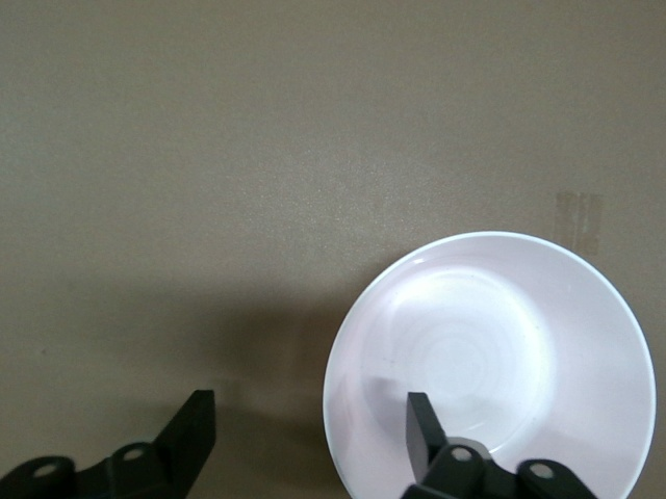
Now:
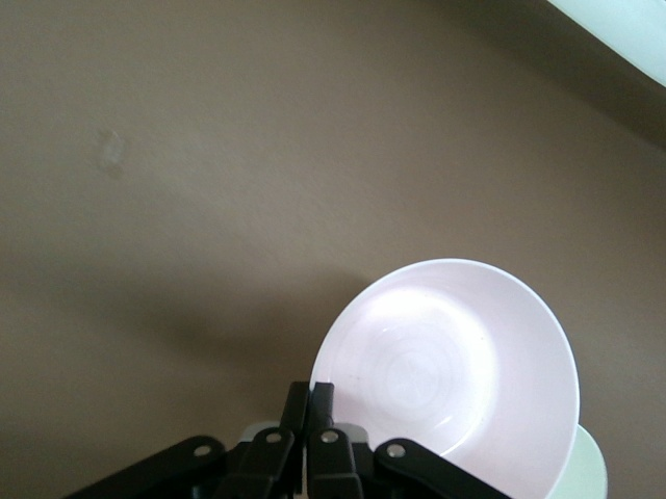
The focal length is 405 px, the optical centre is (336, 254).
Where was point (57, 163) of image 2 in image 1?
hidden
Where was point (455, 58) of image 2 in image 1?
out of view
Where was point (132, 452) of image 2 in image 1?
out of view
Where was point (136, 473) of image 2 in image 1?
on the gripper
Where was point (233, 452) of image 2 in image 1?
on the gripper
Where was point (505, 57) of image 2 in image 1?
out of view
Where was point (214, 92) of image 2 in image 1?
out of view
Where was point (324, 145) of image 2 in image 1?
out of view
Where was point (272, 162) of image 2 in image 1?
out of view
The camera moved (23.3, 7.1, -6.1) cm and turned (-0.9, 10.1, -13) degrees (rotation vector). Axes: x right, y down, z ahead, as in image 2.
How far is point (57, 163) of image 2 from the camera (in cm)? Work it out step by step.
Same point in image 1: hidden, so can't triangulate
Depth ≈ 25.9 cm
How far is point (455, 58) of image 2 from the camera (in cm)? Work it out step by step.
Same point in image 1: out of view, so can't triangulate
Depth ≈ 31.4 cm
